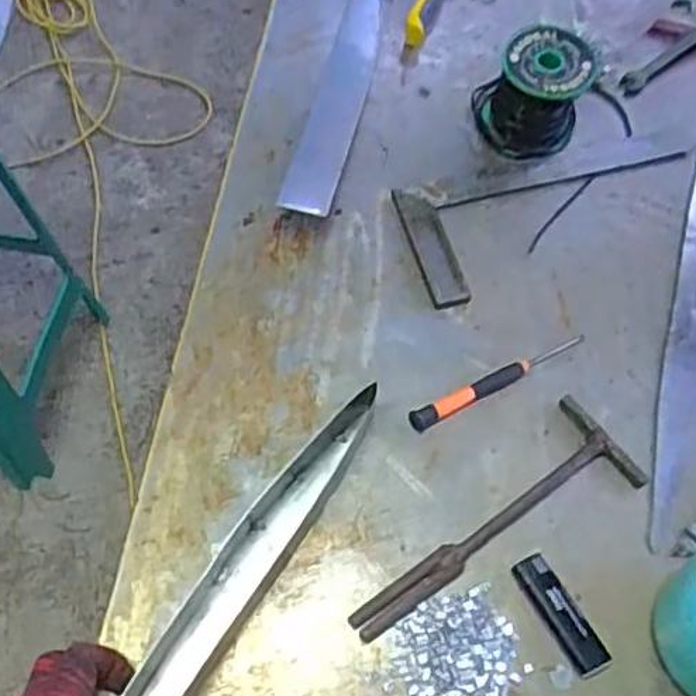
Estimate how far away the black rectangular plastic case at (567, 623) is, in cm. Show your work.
Edge pixels: (523, 559), (598, 672)
Physical size ≈ 8.7 cm
Size in pixels = sqrt((598 - 523)^2 + (672 - 559)^2) = 136 px
Focal length ≈ 840 px
Depth = focal length * physical size / size in pixels = 840 * 8.7 / 136 = 53.7 cm
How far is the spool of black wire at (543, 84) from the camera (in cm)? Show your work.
Edge pixels: (578, 34), (495, 152)
Physical size ≈ 11.4 cm
Size in pixels = sqrt((578 - 495)^2 + (152 - 34)^2) = 144 px
Depth = focal length * physical size / size in pixels = 840 * 11.4 / 144 = 66.5 cm
